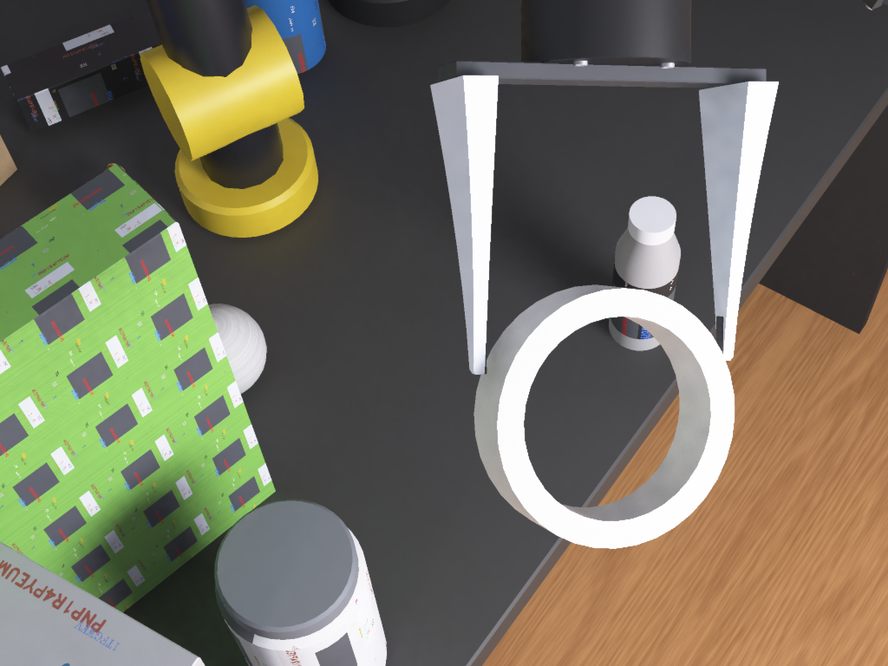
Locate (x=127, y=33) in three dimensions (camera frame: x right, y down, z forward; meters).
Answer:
(-0.264, -0.250, 1.084)

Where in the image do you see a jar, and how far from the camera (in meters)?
(297, 589), 0.685 meters

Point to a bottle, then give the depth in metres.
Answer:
[645, 264], 0.849 metres

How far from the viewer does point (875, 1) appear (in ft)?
1.999

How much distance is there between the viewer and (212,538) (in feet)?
2.829

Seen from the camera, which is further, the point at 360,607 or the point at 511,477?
the point at 360,607

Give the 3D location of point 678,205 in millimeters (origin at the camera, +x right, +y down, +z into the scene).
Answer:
(180, -98, 1000)

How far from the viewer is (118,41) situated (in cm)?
108.0

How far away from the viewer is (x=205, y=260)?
996 millimetres

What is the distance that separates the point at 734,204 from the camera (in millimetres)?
488

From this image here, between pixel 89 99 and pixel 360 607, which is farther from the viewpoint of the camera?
pixel 89 99

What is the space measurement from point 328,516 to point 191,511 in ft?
0.490

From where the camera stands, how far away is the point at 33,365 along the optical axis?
0.629 meters

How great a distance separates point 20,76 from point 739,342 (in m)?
0.967

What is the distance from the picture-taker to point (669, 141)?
103.6cm

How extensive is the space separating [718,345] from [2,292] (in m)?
0.339

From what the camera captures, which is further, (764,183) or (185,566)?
(764,183)

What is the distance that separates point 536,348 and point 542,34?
11.0cm

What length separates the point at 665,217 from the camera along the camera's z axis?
0.833 m
